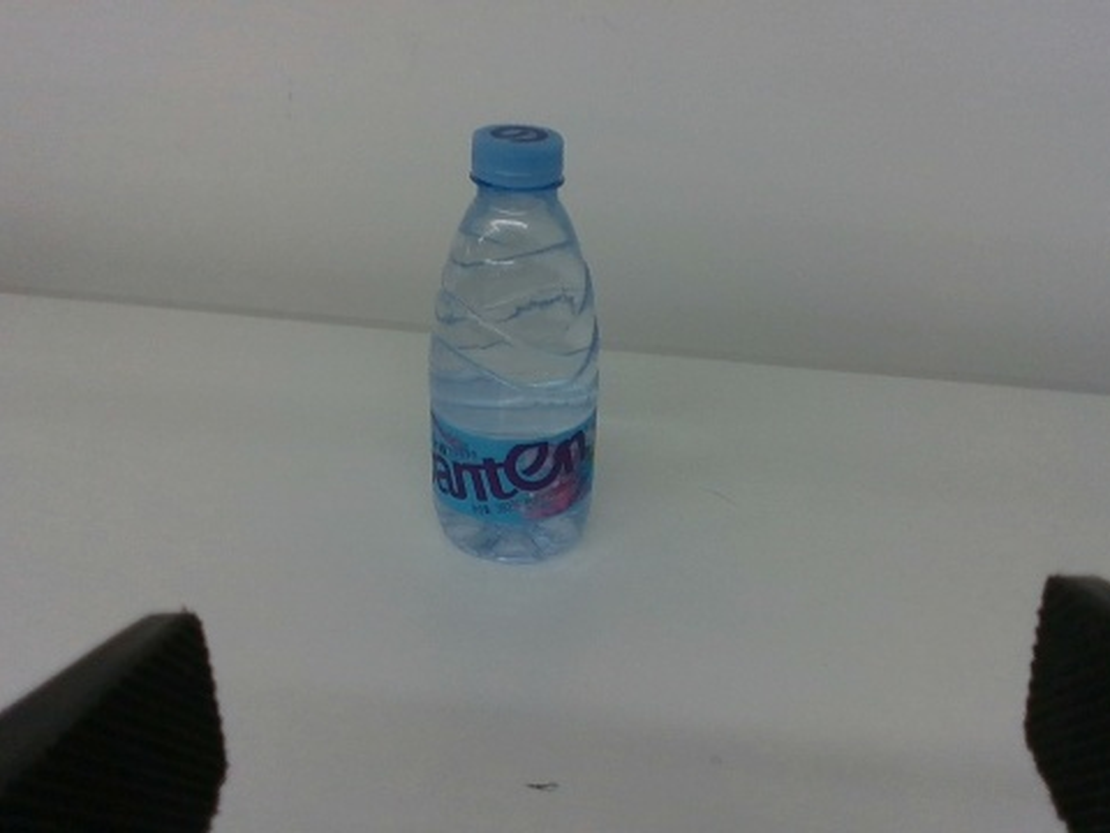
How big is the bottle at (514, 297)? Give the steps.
True span ~ 16.2 cm
Endpoints: (514, 126), (514, 561)
Apparent span = 561 - 126 = 435 px
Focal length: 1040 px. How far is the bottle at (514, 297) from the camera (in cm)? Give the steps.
Distance = focal length * true span / apparent span = 1040 * 16.2 / 435 = 38.7 cm
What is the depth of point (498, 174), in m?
0.337
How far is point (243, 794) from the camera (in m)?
0.307
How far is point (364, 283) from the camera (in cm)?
63.3
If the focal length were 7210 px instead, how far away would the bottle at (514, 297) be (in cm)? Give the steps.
Distance = focal length * true span / apparent span = 7210 * 16.2 / 435 = 268.5 cm
